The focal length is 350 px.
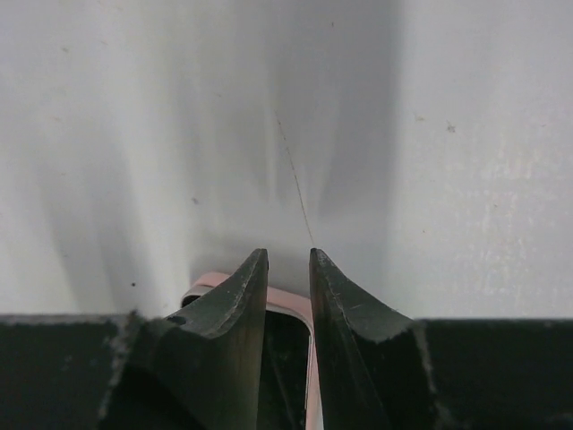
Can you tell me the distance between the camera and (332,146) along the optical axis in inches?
5.85

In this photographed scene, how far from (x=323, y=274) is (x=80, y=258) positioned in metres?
0.186

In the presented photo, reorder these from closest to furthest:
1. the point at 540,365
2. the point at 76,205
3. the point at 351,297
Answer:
1. the point at 540,365
2. the point at 351,297
3. the point at 76,205

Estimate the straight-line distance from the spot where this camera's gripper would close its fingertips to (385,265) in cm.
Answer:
4.5

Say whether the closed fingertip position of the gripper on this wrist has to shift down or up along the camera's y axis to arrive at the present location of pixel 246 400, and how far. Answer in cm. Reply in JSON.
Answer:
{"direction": "down", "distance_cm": 2.5}

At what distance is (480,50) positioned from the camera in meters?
0.121

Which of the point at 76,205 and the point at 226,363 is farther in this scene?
the point at 76,205

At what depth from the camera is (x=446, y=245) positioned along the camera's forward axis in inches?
5.74

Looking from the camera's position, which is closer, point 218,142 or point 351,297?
point 351,297

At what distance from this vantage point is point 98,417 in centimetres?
2.9

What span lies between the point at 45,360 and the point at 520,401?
4.3 cm

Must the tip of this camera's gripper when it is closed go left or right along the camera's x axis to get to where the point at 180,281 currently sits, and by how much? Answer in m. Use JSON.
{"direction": "left", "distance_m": 0.063}

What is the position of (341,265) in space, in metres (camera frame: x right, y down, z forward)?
(0.024, 0.023, 0.165)

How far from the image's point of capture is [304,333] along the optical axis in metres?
0.169

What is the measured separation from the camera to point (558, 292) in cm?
13.7

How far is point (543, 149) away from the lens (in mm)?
124

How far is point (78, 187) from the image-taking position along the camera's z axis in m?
0.205

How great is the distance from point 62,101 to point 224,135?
0.101 meters

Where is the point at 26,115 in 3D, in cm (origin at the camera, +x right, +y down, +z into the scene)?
(-15.4, -5.9, 20.1)

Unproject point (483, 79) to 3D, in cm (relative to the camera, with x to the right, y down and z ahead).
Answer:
(6.9, -4.9, 12.3)

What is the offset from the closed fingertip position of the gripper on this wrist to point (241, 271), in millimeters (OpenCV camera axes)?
(-15, 1, -36)

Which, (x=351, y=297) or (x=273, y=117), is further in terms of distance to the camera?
(x=273, y=117)

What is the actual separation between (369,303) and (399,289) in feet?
0.257

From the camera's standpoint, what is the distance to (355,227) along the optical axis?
0.514 feet

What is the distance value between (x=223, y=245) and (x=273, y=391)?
0.279 ft

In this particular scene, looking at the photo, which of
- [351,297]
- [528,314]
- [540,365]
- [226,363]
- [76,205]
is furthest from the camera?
[76,205]

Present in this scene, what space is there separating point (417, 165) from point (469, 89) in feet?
0.106
